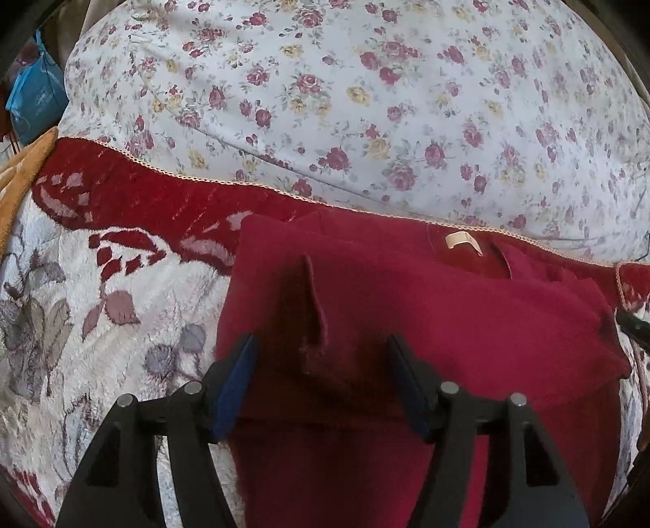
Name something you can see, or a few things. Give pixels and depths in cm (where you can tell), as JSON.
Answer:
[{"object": "red garment", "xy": [426, 325], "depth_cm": 12.7}, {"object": "blue bag", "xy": [34, 101]}, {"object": "plush red-and-white blanket", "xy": [101, 325]}, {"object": "small cream tag", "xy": [459, 240], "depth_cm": 23.0}, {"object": "white floral bedsheet", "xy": [365, 101], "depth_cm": 22.0}]

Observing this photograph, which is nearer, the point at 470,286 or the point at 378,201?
the point at 470,286

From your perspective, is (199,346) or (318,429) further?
(199,346)

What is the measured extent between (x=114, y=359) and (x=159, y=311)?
0.056 metres

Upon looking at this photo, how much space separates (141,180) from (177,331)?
0.754 ft

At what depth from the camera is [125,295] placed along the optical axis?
168 mm

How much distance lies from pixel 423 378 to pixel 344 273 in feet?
0.230

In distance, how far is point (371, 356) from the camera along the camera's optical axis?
108 millimetres

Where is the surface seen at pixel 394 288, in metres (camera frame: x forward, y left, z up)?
(0.133, -0.040, -0.009)

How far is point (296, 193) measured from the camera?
11.08 inches

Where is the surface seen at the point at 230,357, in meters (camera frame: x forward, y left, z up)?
(0.088, 0.035, -0.033)

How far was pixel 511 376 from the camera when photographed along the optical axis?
0.112 meters

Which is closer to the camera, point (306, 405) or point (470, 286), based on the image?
point (306, 405)

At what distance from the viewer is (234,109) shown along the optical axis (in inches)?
9.03

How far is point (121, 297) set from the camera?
0.544ft

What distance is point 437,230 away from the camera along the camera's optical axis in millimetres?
249

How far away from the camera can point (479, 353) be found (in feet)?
0.396

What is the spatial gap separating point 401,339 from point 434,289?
0.061 m
